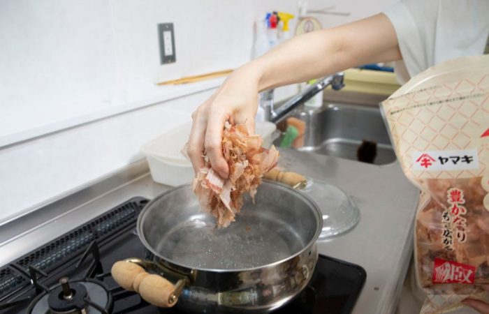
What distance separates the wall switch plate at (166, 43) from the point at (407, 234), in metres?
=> Roughly 0.815 metres in a straight line.
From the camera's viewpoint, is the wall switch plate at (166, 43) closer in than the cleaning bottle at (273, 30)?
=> Yes
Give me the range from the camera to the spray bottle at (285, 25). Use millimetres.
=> The camera is 1861 millimetres from the spray bottle at (285, 25).
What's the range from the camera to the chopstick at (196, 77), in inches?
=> 62.4 inches, roughly.
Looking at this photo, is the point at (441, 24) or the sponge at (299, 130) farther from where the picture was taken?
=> The sponge at (299, 130).
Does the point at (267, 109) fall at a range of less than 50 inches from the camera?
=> No
